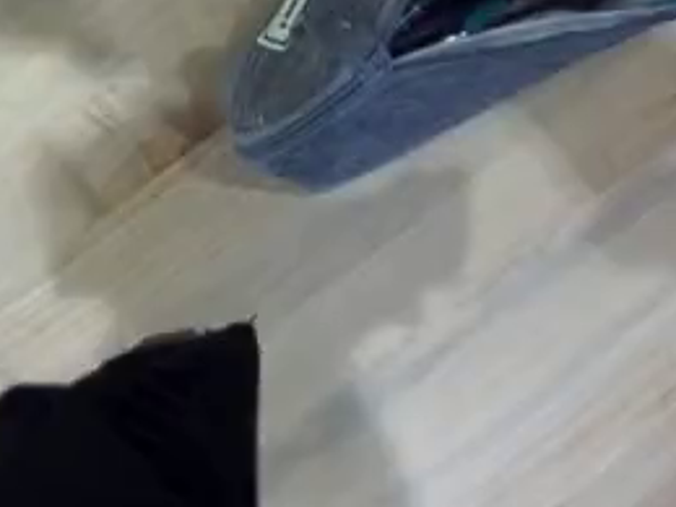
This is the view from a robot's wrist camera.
depth check: pixel (185, 120) beyond pixel (331, 94)? Answer yes or no.

yes

Camera-to-pixel (393, 310) range? Round it. Write numbers in words.

forty-seven centimetres

Can you tell how far pixel (71, 308) is from the camera? Round it. Write numbers in words.

forty-three centimetres

From where this photo was taken, how far away is pixel (370, 328)? Round it. Write numbers in words.

forty-seven centimetres

Depth of pixel (235, 300) from the viewer? Round it. Write numbers in words.

forty-five centimetres

From this vantage point, how far off is pixel (115, 206)? Round it. Write numbers in words.

forty-three centimetres

